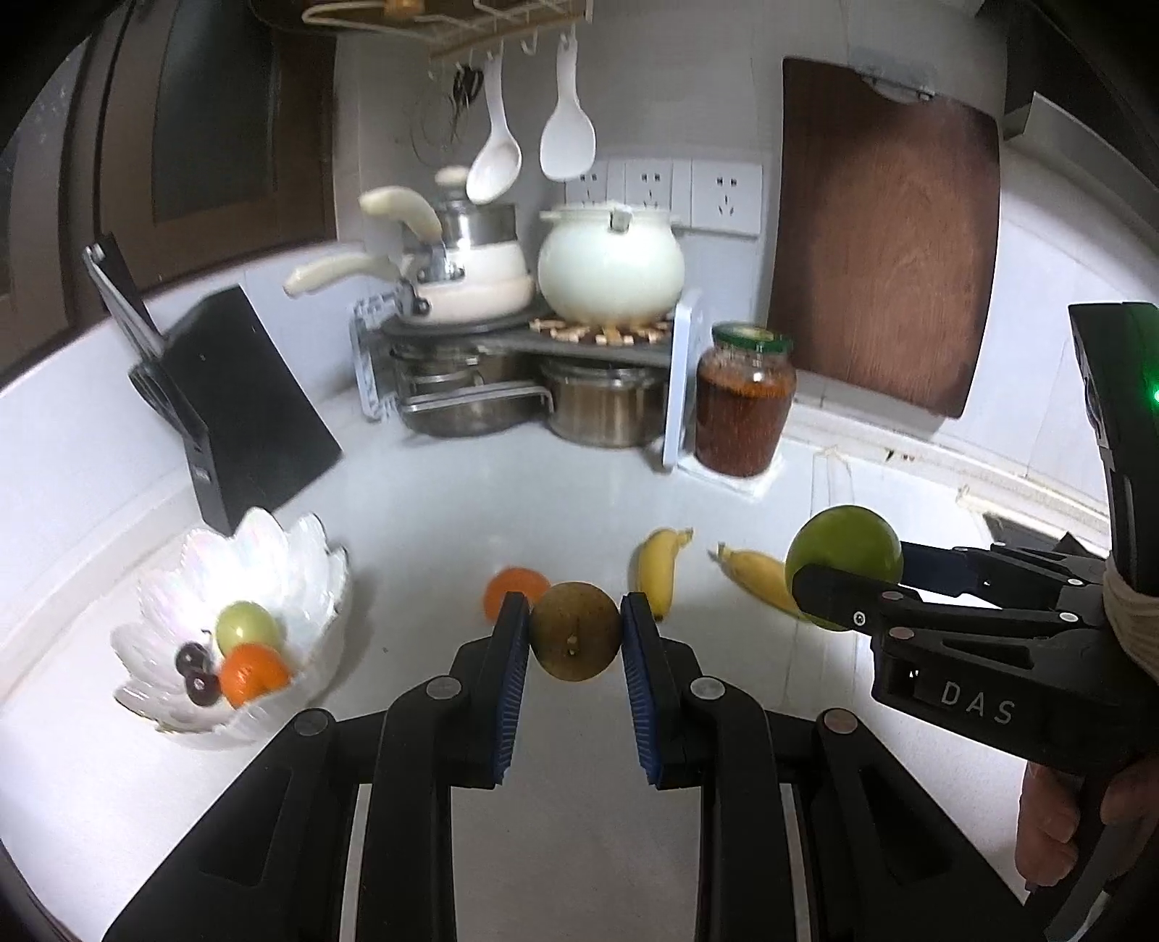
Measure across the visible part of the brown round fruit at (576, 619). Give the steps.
Real size ≈ 2.7 cm
Opposite edges: (574, 682), (578, 581)
Apparent size = √((578 − 574)² + (682 − 581)²) = 101 px
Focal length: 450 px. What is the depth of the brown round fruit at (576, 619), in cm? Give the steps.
Depth = focal length × real size ÷ apparent size = 450 × 2.7 ÷ 101 = 12.0 cm
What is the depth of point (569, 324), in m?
0.443
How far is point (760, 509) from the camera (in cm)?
40.3
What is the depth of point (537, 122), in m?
0.404
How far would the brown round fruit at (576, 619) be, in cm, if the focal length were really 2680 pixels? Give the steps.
Depth = focal length × real size ÷ apparent size = 2680 × 2.7 ÷ 101 = 71.6 cm
